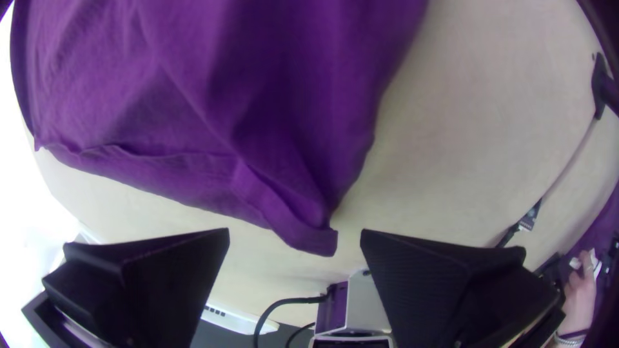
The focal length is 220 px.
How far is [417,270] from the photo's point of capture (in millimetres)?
60

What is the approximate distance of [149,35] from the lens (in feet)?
0.23

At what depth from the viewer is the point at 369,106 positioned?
84mm

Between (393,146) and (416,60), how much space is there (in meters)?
0.05

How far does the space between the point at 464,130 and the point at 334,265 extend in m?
0.16

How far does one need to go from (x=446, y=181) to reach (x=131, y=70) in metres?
0.20

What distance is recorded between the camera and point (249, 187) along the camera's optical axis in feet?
0.40

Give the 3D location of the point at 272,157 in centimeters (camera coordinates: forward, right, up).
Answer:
(10.0, -1.0, 0.9)

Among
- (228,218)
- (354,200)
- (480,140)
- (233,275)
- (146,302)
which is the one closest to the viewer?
(146,302)

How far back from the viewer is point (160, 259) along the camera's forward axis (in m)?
0.05

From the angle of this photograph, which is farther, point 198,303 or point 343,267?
point 343,267

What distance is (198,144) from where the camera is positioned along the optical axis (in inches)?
4.79

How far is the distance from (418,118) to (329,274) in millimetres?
171

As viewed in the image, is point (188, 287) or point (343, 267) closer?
point (188, 287)

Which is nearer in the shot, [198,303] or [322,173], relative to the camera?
[198,303]

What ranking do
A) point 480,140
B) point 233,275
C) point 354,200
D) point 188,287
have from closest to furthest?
point 188,287 → point 480,140 → point 354,200 → point 233,275

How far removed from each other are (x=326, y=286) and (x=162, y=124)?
22.6 centimetres

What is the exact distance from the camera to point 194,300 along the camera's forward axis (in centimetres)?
7.1

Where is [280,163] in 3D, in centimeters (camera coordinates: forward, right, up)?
(10.2, -0.6, 0.7)

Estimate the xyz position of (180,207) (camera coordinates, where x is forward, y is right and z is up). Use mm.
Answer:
(177, -100, -25)

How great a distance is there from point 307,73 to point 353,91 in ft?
0.07

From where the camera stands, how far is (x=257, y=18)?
0.214 ft

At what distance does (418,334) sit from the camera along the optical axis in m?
0.05
